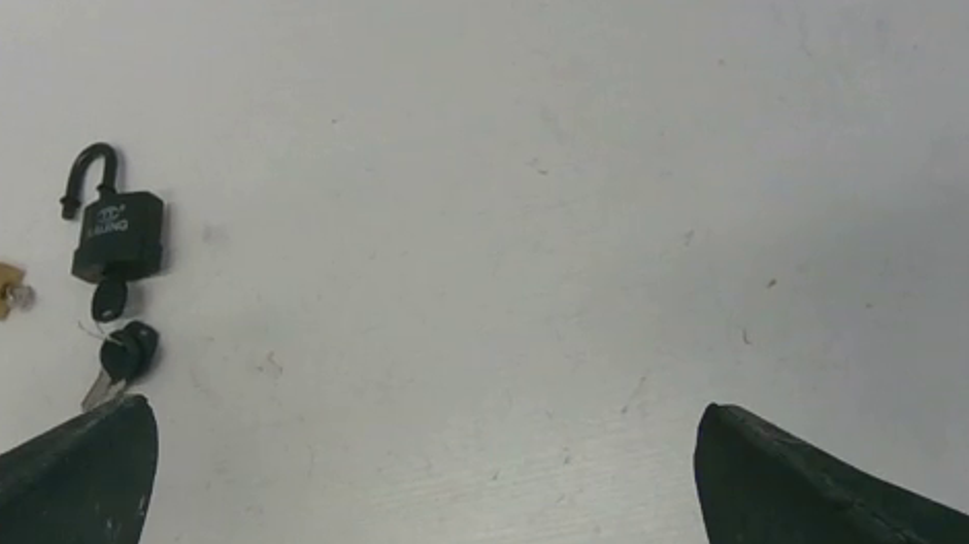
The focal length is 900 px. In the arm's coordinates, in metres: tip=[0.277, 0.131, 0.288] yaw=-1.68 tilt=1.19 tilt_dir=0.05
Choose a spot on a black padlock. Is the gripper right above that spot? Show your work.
Black padlock: pixel (116, 256)
Spot straight below the gripper: (661, 518)
Offset right in the picture ≈ -0.306 m
Offset up in the picture ≈ 0.157 m
Picture right, in the arm's axes = (cos(yaw), sin(yaw)) = (cos(-1.68), sin(-1.68)) = (-0.109, -0.994)
Picture up, in the arm's axes = (-sin(yaw), cos(yaw)) = (0.994, -0.109)
Move = offset right × picture right + offset up × picture up = -0.306 × (-0.109, -0.994) + 0.157 × (0.994, -0.109) = (0.189, 0.287) m
Goal = tip + move = (0.277, 0.131) + (0.189, 0.287) = (0.466, 0.418) m
Length of the move = √(0.189² + 0.287²) = 0.344 m
Lined up (within 0.02 m)? 0.344 ≥ 0.02, so no
